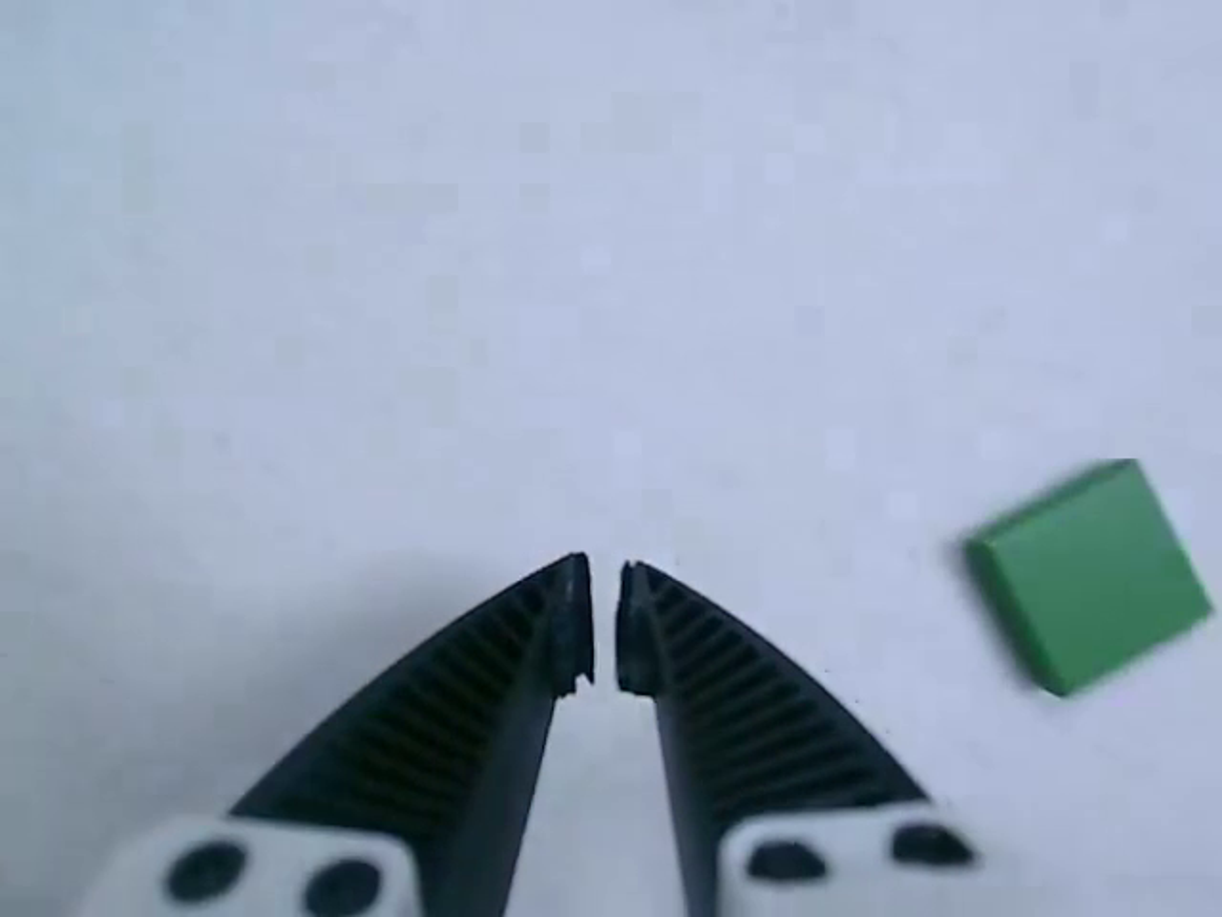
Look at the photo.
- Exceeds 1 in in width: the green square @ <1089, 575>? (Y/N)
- Y
